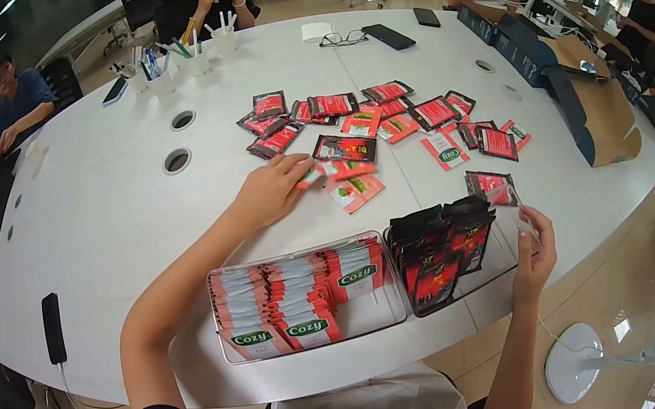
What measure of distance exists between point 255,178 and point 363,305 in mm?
224

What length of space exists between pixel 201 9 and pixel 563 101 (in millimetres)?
1224

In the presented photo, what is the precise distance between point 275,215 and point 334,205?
9.1cm

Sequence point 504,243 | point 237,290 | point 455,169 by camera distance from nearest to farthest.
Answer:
1. point 237,290
2. point 504,243
3. point 455,169

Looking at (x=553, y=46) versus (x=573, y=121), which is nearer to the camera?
(x=573, y=121)

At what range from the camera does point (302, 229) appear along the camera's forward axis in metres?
0.40

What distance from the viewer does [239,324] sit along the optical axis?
0.891 feet

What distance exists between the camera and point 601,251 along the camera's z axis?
948 millimetres

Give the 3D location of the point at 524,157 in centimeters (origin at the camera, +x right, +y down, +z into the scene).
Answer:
(39.1, -8.9, 44.5)

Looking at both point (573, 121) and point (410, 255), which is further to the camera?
point (573, 121)

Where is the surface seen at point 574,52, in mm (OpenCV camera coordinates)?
(857, -532, 563)

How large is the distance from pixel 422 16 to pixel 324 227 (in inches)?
34.28

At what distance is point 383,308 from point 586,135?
0.61m

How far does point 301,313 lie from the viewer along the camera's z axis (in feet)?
0.91

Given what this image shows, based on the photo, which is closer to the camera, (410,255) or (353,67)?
(410,255)

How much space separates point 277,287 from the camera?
0.29 m

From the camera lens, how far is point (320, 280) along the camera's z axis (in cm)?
28.9

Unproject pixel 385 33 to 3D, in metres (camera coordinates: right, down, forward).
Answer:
(0.155, -0.495, 0.679)

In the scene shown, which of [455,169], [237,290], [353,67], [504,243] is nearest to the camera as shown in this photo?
[237,290]

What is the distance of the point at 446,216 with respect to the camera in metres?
0.29

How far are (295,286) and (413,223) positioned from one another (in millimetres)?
145

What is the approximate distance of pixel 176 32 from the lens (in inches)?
35.94

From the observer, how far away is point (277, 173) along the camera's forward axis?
378 mm
